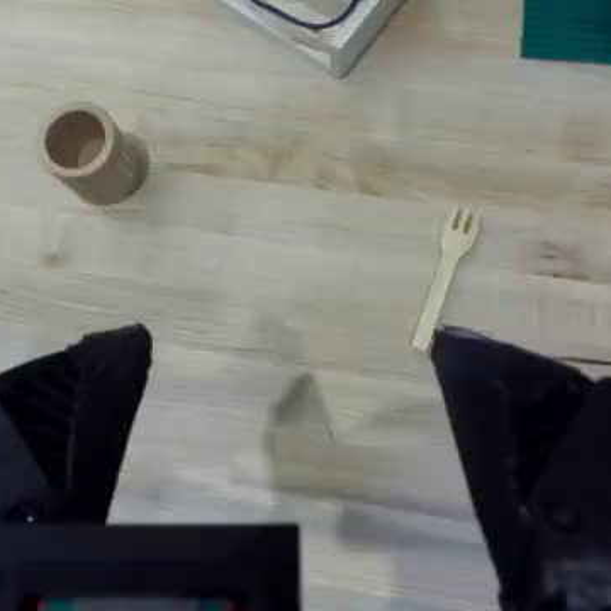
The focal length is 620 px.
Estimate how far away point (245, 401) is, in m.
0.453
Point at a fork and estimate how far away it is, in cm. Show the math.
Pixel: (447, 270)
Edge pixels: (412, 342), (469, 207)
Apparent size = sqrt((469 - 412)**2 + (342 - 207)**2) = 147 px
Real size ~ 11.1 cm
Distance from the camera = focal length * real size / apparent size = 620 * 11.1 / 147 = 46.8 cm
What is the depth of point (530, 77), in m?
0.486
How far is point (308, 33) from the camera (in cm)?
46.7
